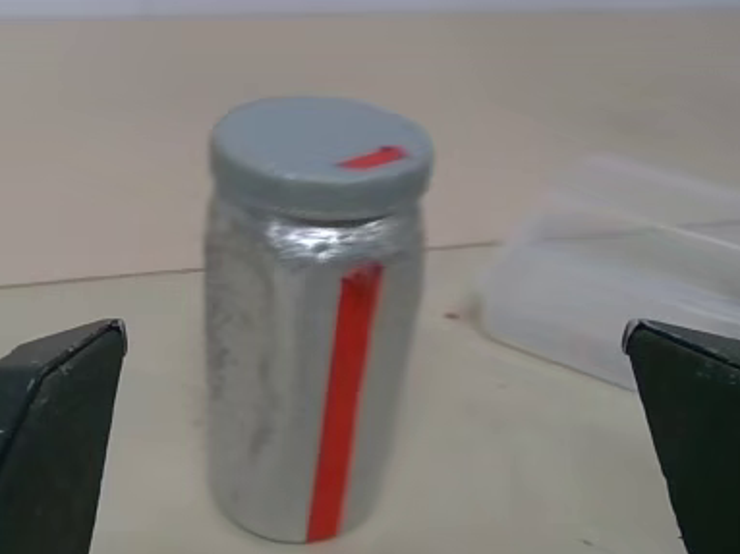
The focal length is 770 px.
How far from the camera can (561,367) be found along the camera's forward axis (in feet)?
0.894

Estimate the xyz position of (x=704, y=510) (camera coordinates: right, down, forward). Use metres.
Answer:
(0.037, 0.026, 0.086)

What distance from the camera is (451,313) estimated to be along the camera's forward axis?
291mm

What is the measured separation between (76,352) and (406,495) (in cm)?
15.2

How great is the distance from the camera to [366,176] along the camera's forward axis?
16.5 centimetres

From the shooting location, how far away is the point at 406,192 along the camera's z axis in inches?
6.80

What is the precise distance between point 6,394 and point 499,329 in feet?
0.757

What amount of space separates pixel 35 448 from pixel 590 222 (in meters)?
0.320

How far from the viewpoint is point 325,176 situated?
0.535ft

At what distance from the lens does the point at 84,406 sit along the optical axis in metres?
0.082

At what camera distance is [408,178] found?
171 mm

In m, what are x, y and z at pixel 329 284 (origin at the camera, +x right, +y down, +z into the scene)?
(-0.009, 0.002, 0.169)

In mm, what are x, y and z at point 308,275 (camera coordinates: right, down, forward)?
(-14, 0, 167)

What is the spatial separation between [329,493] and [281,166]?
0.087m

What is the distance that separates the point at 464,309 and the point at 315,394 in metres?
0.124

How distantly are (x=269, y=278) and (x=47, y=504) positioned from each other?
10.1 cm

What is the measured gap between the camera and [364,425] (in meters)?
0.194

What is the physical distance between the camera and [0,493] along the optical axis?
0.201ft
